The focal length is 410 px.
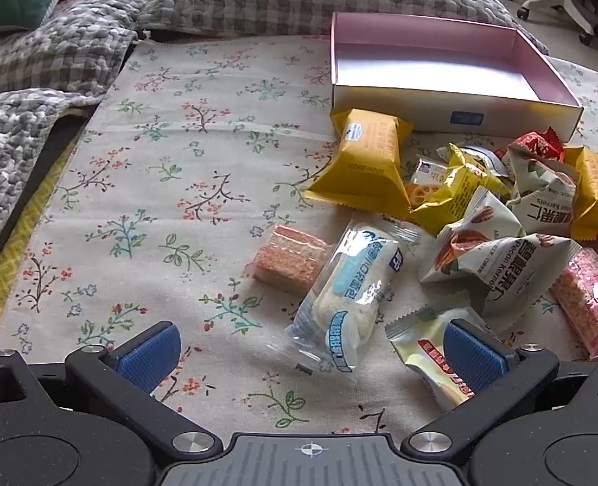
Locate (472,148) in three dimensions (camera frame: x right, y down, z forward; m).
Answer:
(0.145, -0.078, 0.310)

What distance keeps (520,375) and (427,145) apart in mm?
306

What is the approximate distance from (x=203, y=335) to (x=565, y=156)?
1.073 feet

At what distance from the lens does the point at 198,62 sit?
0.46 meters

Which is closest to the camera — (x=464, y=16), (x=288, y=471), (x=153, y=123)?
(x=288, y=471)

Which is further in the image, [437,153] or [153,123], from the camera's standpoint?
[153,123]

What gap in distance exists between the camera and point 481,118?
33.6cm

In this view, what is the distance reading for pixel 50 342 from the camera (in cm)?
23.1

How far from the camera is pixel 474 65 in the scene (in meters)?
0.44

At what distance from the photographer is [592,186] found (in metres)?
0.25

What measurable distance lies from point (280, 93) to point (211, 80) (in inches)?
3.45

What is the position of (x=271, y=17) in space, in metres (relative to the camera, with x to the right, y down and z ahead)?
(-0.040, -0.306, 0.492)

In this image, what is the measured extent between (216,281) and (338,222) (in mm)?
98

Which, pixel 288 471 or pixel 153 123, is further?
pixel 153 123

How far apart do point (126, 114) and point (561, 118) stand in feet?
1.47

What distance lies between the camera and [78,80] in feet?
1.32

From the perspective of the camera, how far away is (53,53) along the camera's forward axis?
15.63 inches

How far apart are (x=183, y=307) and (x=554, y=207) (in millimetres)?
261

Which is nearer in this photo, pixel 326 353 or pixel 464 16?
pixel 326 353

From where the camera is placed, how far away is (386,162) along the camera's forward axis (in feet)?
0.91

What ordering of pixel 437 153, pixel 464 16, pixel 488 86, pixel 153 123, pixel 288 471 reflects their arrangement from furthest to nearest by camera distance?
1. pixel 464 16
2. pixel 488 86
3. pixel 153 123
4. pixel 437 153
5. pixel 288 471

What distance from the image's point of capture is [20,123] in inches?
12.22

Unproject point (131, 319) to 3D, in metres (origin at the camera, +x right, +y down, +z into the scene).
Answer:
(-0.110, 0.050, 0.246)
